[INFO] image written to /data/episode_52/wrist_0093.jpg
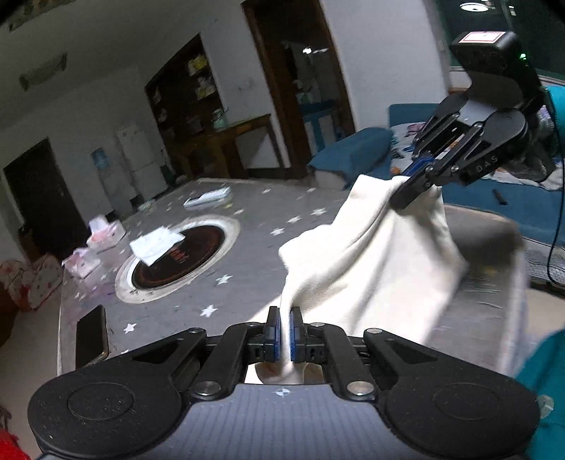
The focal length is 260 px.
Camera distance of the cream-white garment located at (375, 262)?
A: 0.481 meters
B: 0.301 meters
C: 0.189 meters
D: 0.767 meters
C
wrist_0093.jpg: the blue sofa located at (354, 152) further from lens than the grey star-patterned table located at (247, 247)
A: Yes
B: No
A
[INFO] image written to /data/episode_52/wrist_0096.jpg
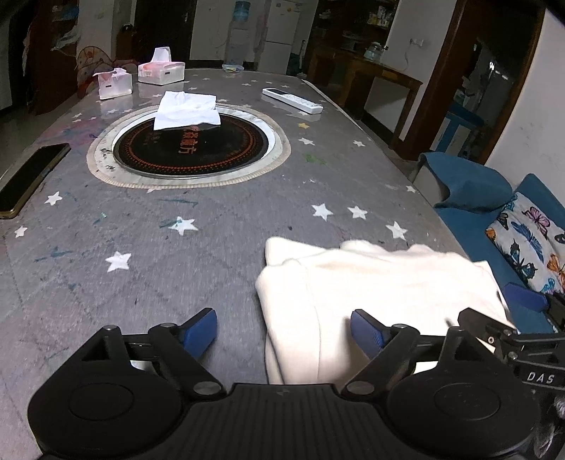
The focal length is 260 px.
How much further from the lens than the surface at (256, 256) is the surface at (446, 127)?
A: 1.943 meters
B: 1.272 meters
A
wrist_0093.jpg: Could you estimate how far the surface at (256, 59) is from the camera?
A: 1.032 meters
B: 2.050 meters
B
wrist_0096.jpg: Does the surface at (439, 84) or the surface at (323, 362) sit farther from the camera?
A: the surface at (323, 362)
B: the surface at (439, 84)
B
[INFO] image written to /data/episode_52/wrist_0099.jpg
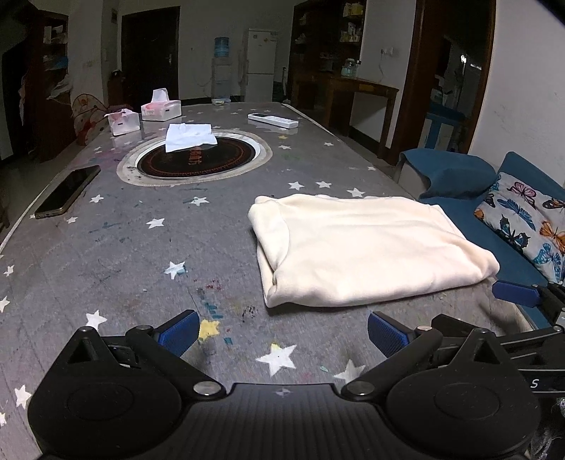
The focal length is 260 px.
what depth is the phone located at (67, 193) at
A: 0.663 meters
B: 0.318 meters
B
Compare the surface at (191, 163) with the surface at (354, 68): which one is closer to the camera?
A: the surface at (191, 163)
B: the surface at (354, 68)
A
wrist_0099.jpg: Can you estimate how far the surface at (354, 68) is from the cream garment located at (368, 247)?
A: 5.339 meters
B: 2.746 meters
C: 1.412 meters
B
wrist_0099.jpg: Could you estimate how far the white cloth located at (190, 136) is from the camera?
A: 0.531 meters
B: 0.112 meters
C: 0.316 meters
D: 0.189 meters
A
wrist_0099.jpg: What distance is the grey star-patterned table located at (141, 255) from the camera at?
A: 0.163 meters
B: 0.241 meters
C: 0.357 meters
B
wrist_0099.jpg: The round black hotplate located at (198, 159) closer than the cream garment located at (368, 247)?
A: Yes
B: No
B
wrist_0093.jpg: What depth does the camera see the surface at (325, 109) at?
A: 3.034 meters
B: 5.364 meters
A
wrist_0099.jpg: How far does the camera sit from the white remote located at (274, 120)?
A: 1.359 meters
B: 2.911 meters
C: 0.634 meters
C
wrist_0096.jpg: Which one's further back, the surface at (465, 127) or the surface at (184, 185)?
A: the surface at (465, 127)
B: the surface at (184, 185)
A
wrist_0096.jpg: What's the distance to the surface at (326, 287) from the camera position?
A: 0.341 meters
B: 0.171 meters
B
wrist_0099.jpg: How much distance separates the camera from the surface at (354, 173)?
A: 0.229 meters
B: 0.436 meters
B
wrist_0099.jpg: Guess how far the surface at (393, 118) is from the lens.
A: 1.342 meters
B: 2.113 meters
B
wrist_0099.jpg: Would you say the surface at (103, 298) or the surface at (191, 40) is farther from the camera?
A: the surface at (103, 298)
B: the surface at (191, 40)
B
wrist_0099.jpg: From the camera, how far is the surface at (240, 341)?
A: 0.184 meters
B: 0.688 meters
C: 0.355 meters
A
